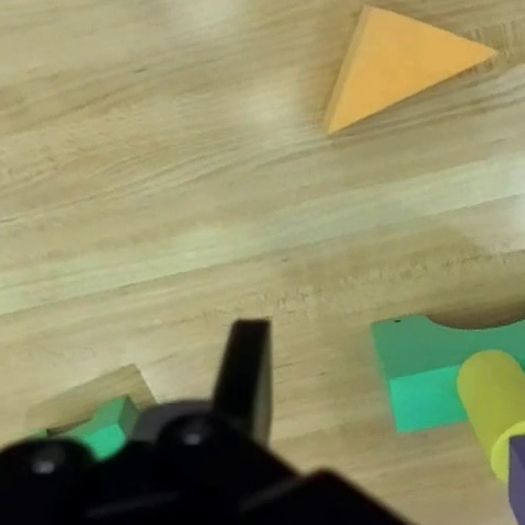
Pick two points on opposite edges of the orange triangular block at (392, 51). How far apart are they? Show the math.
True span ≈ 5.1 cm
Edge pixels: (372, 8), (413, 95)
Apparent span = √((413 - 372)² + (95 - 8)²) = 96 px
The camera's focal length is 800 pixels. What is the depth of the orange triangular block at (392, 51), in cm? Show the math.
Distance = focal length × true span / apparent span = 800 × 5.1 / 96 = 42.5 cm
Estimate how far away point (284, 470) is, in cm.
10.4
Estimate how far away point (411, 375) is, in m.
0.454
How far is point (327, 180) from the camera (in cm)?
49.0
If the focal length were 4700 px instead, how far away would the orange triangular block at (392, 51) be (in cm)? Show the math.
Distance = focal length × true span / apparent span = 4700 × 5.1 / 96 = 249.7 cm
